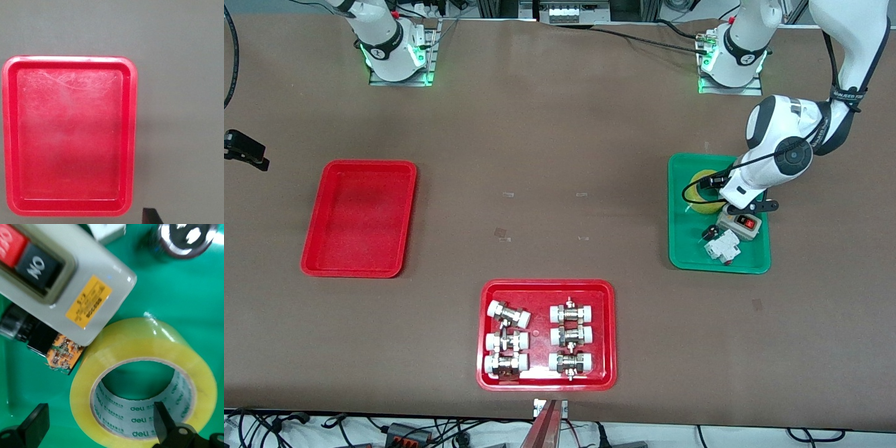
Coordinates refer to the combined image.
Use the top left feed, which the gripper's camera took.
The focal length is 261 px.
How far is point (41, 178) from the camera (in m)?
0.567
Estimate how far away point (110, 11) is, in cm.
51.3
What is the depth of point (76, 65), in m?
0.517
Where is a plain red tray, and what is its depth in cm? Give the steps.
Pixel: (70, 135)
Edge pixels: (69, 56), (69, 216)
Apparent size = 216 − 56 = 160 px
Actual size ≈ 33.1 cm
Distance from the camera = focal length × actual size ÷ apparent size = 261 × 33.1 ÷ 160 = 54.0 cm
